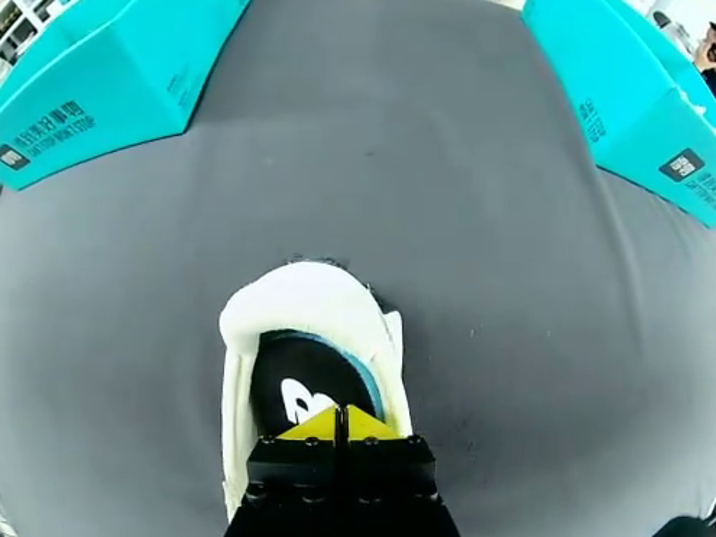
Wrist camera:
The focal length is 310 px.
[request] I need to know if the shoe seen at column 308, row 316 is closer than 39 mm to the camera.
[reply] No
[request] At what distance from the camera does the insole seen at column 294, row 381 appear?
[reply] 114 mm
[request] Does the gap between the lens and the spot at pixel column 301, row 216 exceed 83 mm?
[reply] Yes
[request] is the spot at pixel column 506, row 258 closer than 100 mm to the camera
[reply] No
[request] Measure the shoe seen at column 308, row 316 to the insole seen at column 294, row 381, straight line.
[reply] 40 mm
